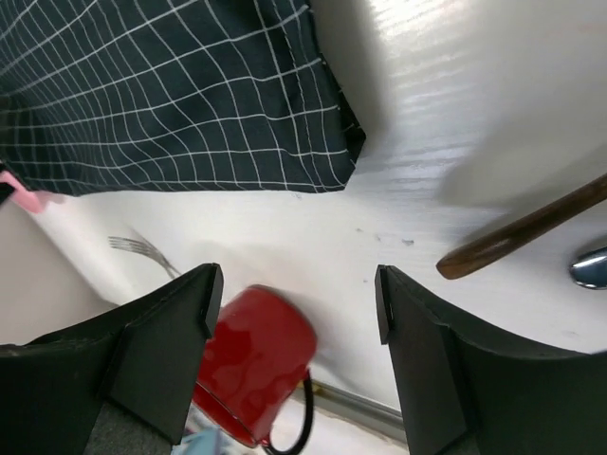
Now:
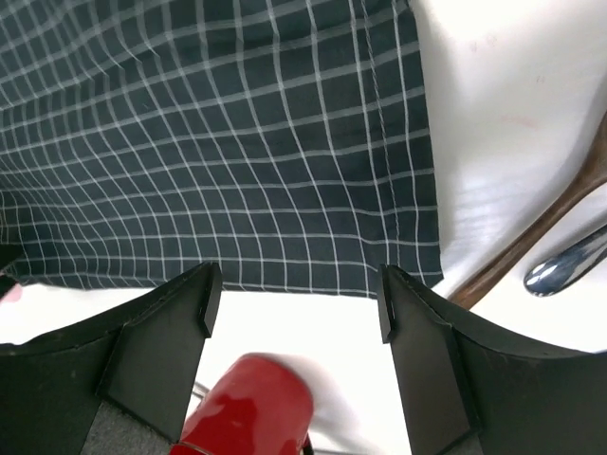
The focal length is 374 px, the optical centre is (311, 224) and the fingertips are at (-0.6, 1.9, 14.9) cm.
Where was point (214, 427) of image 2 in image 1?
[215, 357]
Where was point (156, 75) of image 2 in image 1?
out of view
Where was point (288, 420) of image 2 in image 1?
[287, 356]
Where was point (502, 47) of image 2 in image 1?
out of view
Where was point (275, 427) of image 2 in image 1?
[272, 362]
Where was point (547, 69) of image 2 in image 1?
out of view
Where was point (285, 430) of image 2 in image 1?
[282, 366]
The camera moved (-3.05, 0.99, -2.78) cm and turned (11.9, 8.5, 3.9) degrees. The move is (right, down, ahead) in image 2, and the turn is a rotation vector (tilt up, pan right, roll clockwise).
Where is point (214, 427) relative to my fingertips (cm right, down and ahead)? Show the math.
In image 1: (215, 357)
Lens distortion: small
With the camera's turn undone = (215, 357) rotated by (-11.9, -8.5, -3.9) degrees = (152, 473)
Parallax in x = 152 - 214 = -62 px
Pixels from centre = 152 - 311 = -159 px
Depth = (focal length * move right - pixels from centre * move ahead) / parallax = (374 * (-3.05) - (-159) * (-2.78)) / (-62) = (-1140.7 - 442.02) / (-62) = -1582.72 / (-62) = 25.5 cm
Right of the camera: about -6.7 cm
Down from the camera: about 14.0 cm
Offset = (right, down, depth) - fingertips = (-6.7, 14.0, 25.5) - (-0.6, 1.9, 14.9) = (-6.1, 12.1, 10.6) cm
Between the fingers? no
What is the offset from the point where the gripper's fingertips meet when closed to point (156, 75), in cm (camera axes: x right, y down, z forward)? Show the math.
In image 1: out of view, so can't triangulate
Depth by eye: about 19.7 cm
Right of the camera: about -8.3 cm
Down from the camera: about -8.0 cm
Offset = (right, down, depth) - fingertips = (-8.3, -8.0, 19.7) - (-0.6, 1.9, 14.9) = (-7.7, -9.9, 4.8) cm
Between the fingers? no
